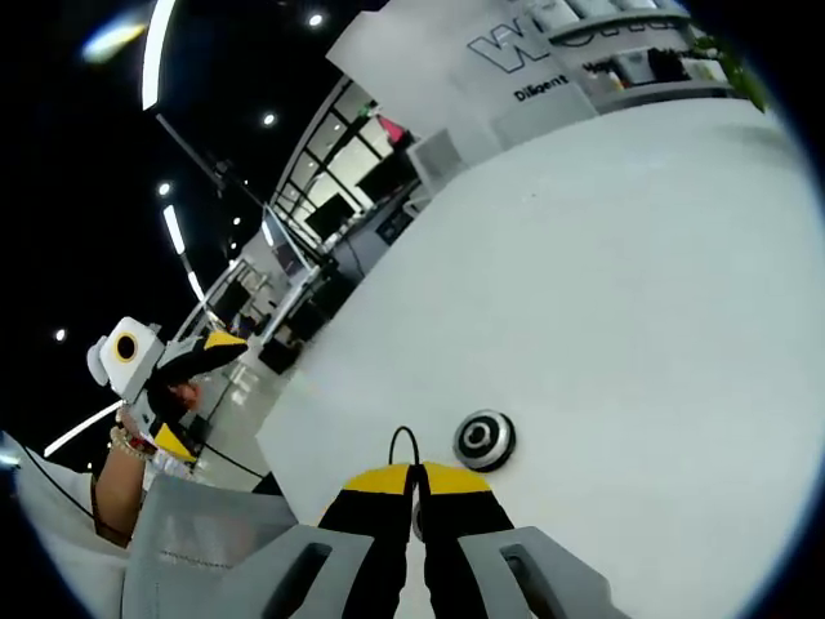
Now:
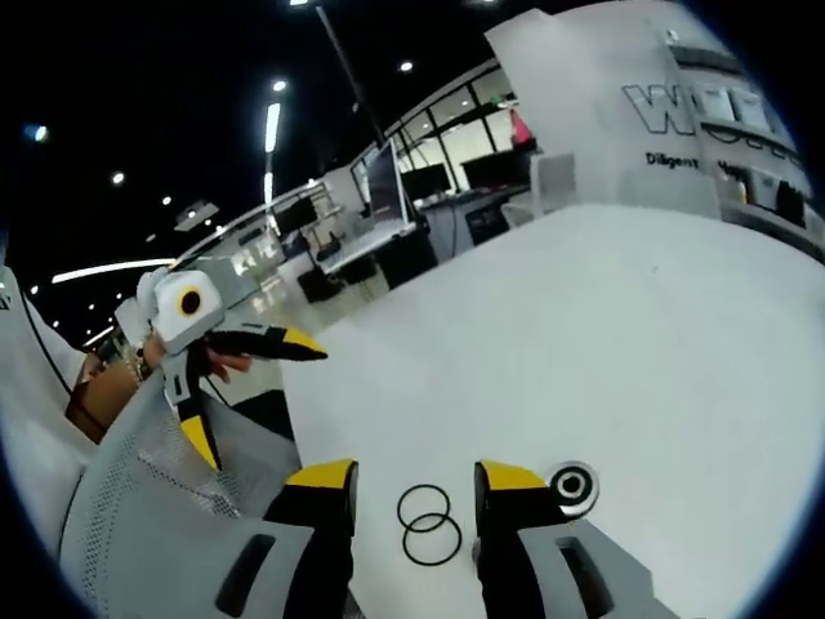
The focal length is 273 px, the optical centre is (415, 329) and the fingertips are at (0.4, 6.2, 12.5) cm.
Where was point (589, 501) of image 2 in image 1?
[500, 446]
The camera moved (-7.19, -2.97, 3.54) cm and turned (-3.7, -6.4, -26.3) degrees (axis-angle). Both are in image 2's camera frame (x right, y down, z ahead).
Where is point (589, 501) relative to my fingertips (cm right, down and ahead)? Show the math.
Match in image 1: (500, 446)
Lens distortion: too large to triangulate
Estimated depth ≈ 12.2 cm
Right of the camera ≈ 11.1 cm
Down from the camera ≈ 11.0 cm
From the fingertips = (right, down, depth) - fingertips = (11.1, 11.0, 12.2) - (0.4, 6.2, 12.5) = (10.7, 4.8, -0.3) cm
Is that point where the fingertips would close? no
